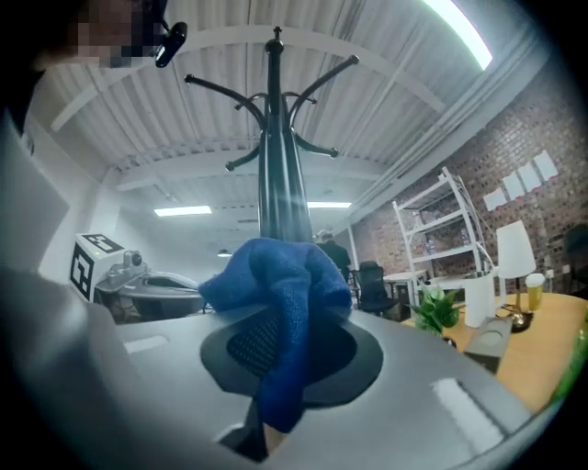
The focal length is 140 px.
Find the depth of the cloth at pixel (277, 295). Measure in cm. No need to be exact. 9 cm.
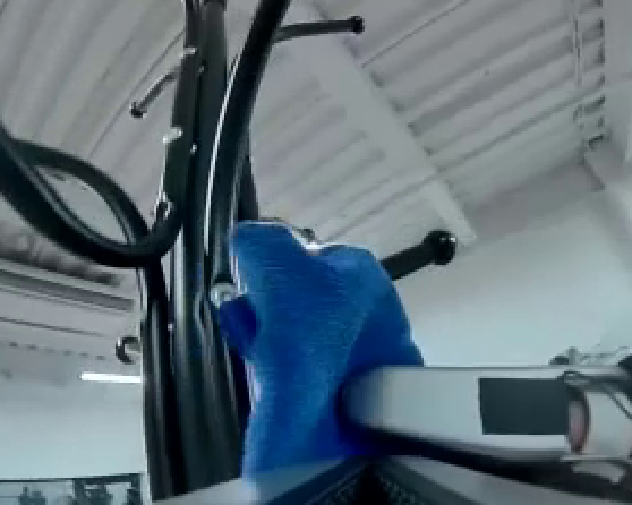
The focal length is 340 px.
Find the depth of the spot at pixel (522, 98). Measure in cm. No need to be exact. 202 cm.
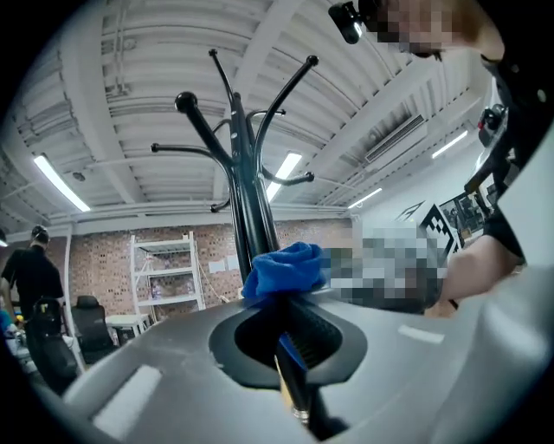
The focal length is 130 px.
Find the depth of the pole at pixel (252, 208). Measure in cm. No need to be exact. 16 cm.
